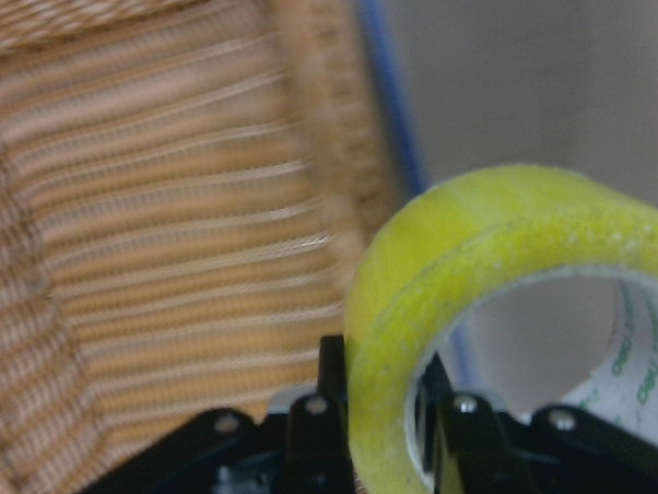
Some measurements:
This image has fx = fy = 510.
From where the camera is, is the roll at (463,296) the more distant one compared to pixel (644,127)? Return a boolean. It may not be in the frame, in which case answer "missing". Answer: false
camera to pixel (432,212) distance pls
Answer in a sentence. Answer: It's roughly 14.1 cm from the lens.
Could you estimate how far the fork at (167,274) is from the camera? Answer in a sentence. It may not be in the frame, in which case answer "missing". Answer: missing
